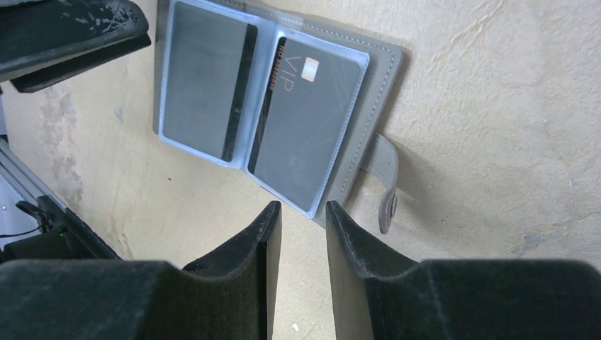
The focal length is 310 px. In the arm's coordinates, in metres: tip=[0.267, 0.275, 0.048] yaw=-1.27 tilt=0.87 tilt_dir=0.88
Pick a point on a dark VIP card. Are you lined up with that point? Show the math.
Dark VIP card: pixel (303, 118)
Spot straight below the gripper: (333, 192)
Gap right in the picture: about -0.019 m
Gap up in the picture: about 0.041 m
Picture right, in the arm's axes = (cos(yaw), sin(yaw)) = (cos(-1.27), sin(-1.27)) = (0.296, -0.955)
Picture up, in the arm's axes = (-sin(yaw), cos(yaw)) = (0.955, 0.296)
Move = gap right * picture right + gap up * picture up = -0.019 * (0.296, -0.955) + 0.041 * (0.955, 0.296) = (0.034, 0.030) m
Goal = tip + move = (0.267, 0.275) + (0.034, 0.030) = (0.301, 0.305) m
Distance to move = sqrt(0.034^2 + 0.030^2) = 0.045 m
Lined up (within 0.02 m)? 0.045 >= 0.02, so no
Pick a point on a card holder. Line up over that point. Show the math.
Card holder: pixel (272, 83)
Spot straight below the gripper: (333, 192)
Gap right in the picture: about -0.037 m
Gap up in the picture: about 0.062 m
Picture right, in the arm's axes = (cos(yaw), sin(yaw)) = (cos(-1.27), sin(-1.27)) = (0.296, -0.955)
Picture up, in the arm's axes = (-sin(yaw), cos(yaw)) = (0.955, 0.296)
Move = gap right * picture right + gap up * picture up = -0.037 * (0.296, -0.955) + 0.062 * (0.955, 0.296) = (0.048, 0.054) m
Goal = tip + move = (0.267, 0.275) + (0.048, 0.054) = (0.315, 0.329) m
Distance to move = sqrt(0.048^2 + 0.054^2) = 0.072 m
Lined up already (within 0.02 m)? 0.072 >= 0.02, so no
